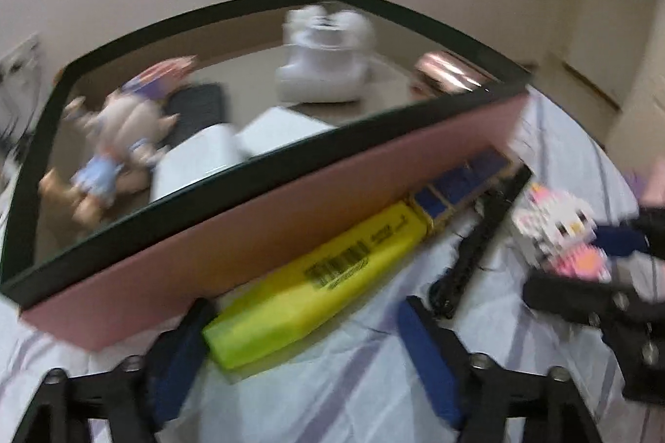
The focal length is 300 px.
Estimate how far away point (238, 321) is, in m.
0.100
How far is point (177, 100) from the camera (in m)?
0.186
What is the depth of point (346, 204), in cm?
11.4
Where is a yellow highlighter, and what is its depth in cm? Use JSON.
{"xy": [286, 305], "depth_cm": 10.3}
